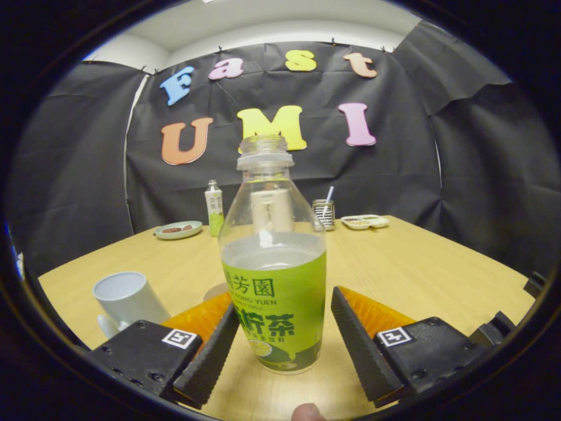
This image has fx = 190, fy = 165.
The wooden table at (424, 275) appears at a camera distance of 22.2 centimeters.
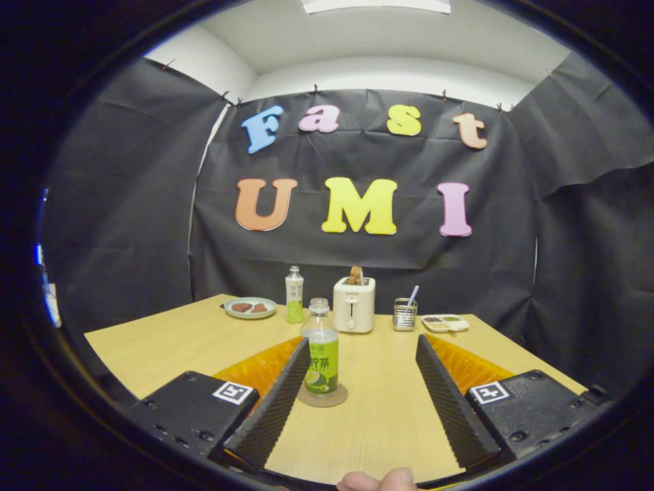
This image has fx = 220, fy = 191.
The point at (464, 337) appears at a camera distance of 47.8 centimeters.
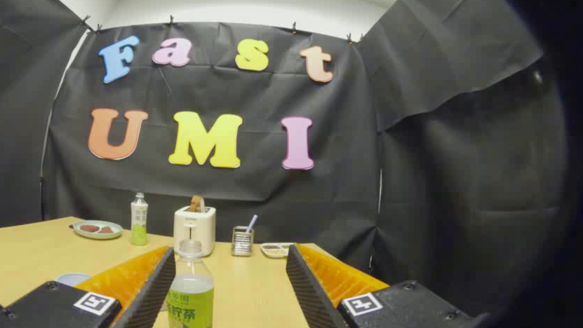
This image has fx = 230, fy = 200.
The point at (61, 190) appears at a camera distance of 68.5 centimeters.
